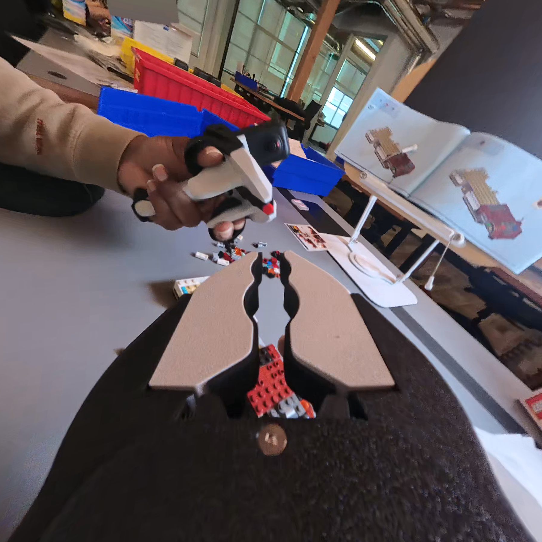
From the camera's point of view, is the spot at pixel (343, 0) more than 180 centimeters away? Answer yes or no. yes
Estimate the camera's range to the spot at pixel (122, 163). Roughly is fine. I'd say 25 centimeters.
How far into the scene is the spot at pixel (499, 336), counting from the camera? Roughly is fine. 253 centimeters or so.
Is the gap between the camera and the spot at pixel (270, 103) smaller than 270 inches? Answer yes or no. yes
